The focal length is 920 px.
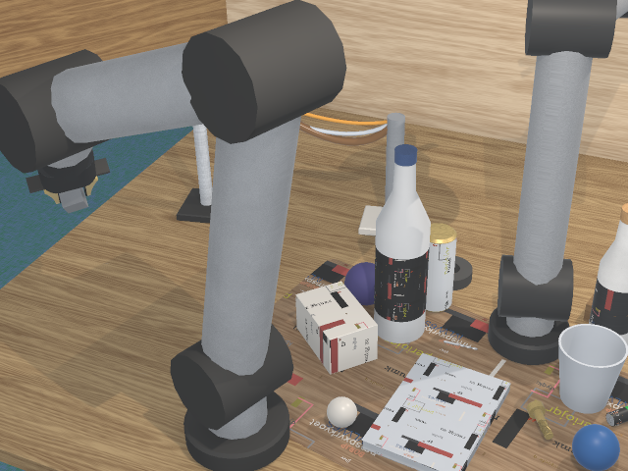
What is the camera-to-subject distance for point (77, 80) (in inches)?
36.81

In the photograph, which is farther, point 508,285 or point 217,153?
point 508,285

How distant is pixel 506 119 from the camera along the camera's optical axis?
1.850 m

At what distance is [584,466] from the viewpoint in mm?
1129

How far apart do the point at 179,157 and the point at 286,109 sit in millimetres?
1051

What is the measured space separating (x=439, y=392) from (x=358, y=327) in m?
0.142

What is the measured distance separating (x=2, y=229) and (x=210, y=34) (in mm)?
2454

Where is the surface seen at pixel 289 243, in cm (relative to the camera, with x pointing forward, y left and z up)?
(157.9, 4.1, -1.4)

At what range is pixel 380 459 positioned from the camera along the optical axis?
1.166 metres

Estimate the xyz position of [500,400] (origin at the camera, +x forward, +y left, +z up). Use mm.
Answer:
(1230, -249, -221)

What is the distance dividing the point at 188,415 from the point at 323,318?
0.238m

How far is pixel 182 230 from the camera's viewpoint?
1622 millimetres

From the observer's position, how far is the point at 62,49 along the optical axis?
3.660 m

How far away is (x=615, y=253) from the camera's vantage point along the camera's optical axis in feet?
4.080

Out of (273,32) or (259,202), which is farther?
(259,202)

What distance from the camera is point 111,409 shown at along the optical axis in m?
1.252

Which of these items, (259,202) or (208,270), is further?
(208,270)

